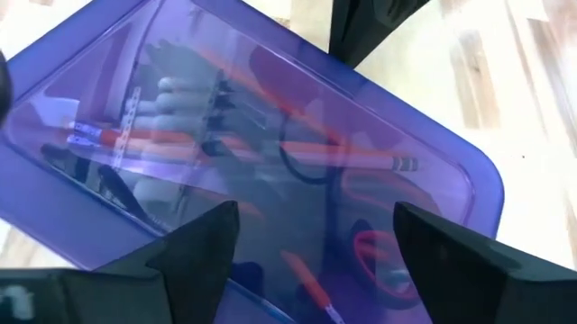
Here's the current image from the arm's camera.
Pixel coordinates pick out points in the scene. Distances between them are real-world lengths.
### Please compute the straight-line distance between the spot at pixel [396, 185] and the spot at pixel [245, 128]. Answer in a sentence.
The distance is about 8.6 cm.

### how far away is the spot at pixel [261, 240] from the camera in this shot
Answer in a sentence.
It's 13.8 cm away.

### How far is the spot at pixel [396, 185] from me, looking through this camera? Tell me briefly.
Roughly 15.5 cm from the viewpoint.

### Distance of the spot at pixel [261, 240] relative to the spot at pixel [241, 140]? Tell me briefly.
approx 5.3 cm

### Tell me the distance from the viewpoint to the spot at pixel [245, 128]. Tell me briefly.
15.8 cm or so.

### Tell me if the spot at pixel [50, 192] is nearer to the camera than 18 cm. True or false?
True.

